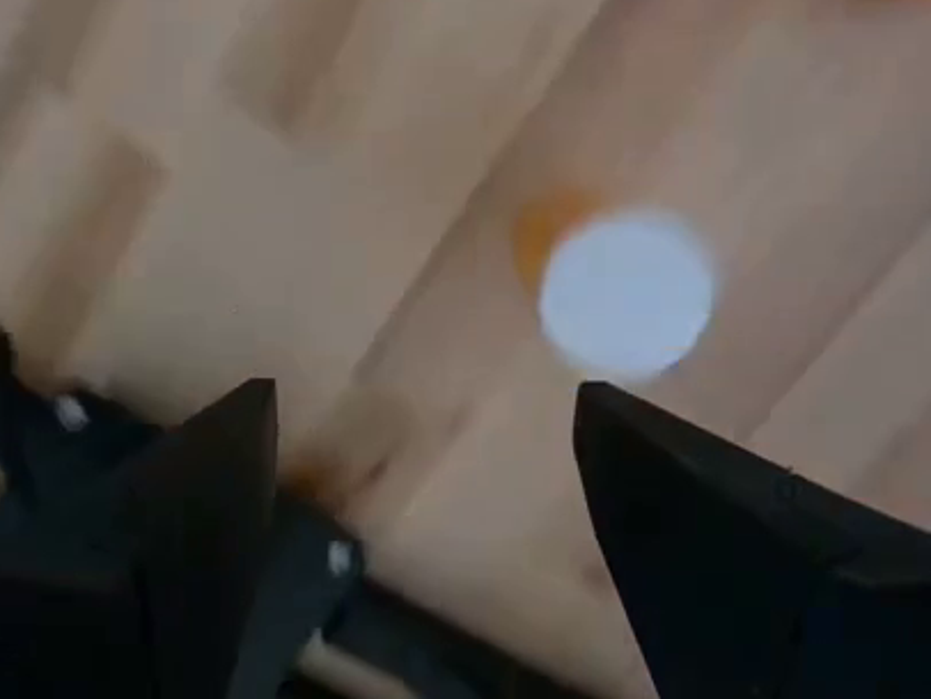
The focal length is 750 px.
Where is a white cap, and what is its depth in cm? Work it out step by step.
Location: (627, 294)
Endpoints: (558, 352), (696, 235)
Size in pixels = sqrt((696 - 558)**2 + (352 - 235)**2) = 181 px
Actual size ~ 4.6 cm
Depth = focal length * actual size / size in pixels = 750 * 4.6 / 181 = 19.1 cm
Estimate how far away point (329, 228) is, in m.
0.257
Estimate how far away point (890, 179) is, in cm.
25.0
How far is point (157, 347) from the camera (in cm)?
27.1
